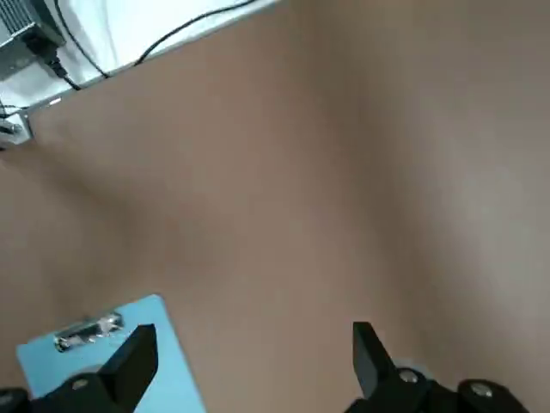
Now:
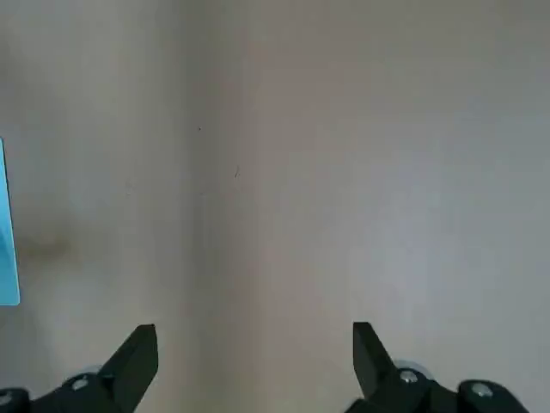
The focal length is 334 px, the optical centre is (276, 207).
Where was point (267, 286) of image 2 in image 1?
[533, 360]
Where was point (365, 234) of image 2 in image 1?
out of view
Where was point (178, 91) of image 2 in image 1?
[339, 165]
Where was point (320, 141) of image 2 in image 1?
[524, 156]
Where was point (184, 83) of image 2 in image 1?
[342, 153]
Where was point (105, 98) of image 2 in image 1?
[259, 205]
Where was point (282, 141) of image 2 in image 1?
[479, 174]
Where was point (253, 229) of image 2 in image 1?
[485, 292]
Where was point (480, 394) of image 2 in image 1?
on the gripper
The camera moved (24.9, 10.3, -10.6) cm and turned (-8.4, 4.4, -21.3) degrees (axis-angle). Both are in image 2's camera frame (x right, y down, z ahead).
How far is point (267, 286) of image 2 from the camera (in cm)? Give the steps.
Match in image 1: (533, 360)
Lens distortion: small
With the camera's turn undone = (533, 360) rotated by (8.4, -4.4, 21.3) degrees = (424, 367)
Disparity in x = 424 - 267 = 157 px
Pixels from centre = 424 - 276 = 148 px
Depth = (focal length * move right - pixels from centre * move ahead) / disparity = (334 * 24.9 - 148 * (-10.6)) / 157 = (8316.6 - (-1568.8)) / 157 = 9885.4 / 157 = 63.0 cm
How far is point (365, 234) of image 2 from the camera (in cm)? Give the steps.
Match in image 1: out of view, so can't triangulate
Estimated depth ≈ 61.6 cm
